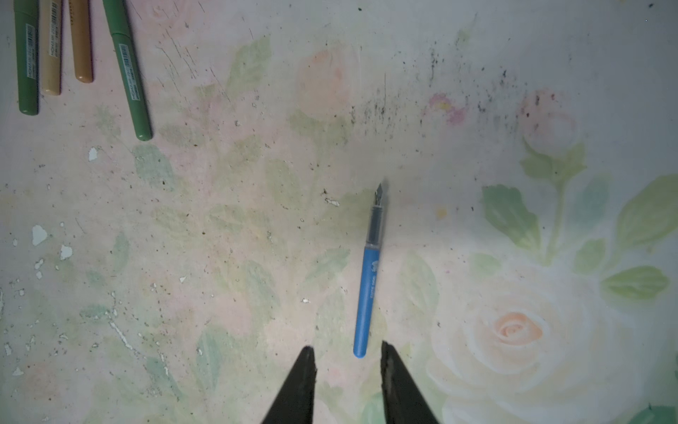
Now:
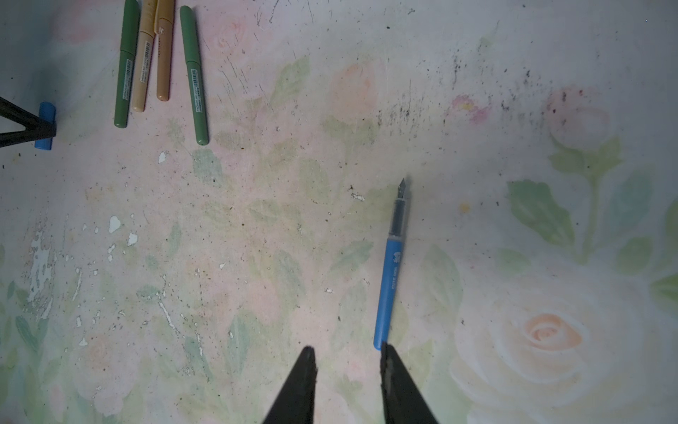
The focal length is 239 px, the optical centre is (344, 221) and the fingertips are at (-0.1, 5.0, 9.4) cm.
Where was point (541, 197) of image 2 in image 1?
[512, 202]
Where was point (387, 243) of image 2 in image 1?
[365, 252]
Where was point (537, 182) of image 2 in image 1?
[510, 187]
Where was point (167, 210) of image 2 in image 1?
[108, 217]
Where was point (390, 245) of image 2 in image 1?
[368, 254]
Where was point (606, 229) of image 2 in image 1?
[568, 232]
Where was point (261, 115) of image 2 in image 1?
[216, 105]
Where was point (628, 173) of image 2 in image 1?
[590, 179]
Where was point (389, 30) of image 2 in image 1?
[361, 12]
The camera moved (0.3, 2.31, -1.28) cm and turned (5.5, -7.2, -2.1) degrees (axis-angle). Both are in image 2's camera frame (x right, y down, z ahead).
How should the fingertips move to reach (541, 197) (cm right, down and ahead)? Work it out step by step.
In image 1: (512, 202)
Lens distortion: small
Without the rotation = (512, 202) rotated by (-5.5, 7.2, 2.1) degrees = (561, 232)
Parallax in y = 232 - 197 = 35 px
Pixels from centre = 232 - 221 = 11 px
Depth = (focal length * move down - pixels from centre * move ahead) / parallax = (239 * 2.31 - 11 * (-1.28)) / 35 = (552.09 - (-14.08)) / 35 = 566.17 / 35 = 16.2 cm
Right of the camera = (x - centre x) * depth / focal length = (541 - 344) * 16.2 / 239 = 13.4 cm
Down from the camera = (y - centre y) * depth / focal length = (197 - 221) * 16.2 / 239 = -1.6 cm
Offset = (right, down, depth) - fingertips = (13.4, -1.6, 16.2) - (-0.1, 5.0, 9.4) = (13.5, -6.6, 6.8) cm
Between the fingers? no
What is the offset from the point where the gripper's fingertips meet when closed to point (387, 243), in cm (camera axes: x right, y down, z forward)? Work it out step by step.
In image 1: (365, 252)
Lens distortion: small
Without the rotation = (365, 252) rotated by (-5.5, 7.2, 2.1) degrees = (395, 278)
Parallax in y = 278 - 243 = 35 px
Pixels from centre = 278 - 221 = 57 px
Depth = (focal length * move down - pixels from centre * move ahead) / parallax = (239 * 2.31 - 57 * (-1.28)) / 35 = (552.09 - (-72.96)) / 35 = 625.05 / 35 = 17.9 cm
Right of the camera = (x - centre x) * depth / focal length = (387 - 344) * 17.9 / 239 = 3.2 cm
Down from the camera = (y - centre y) * depth / focal length = (243 - 221) * 17.9 / 239 = 1.6 cm
Offset = (right, down, depth) - fingertips = (3.2, 1.6, 17.9) - (-0.1, 5.0, 9.4) = (3.3, -3.4, 8.5) cm
Between the fingers? no
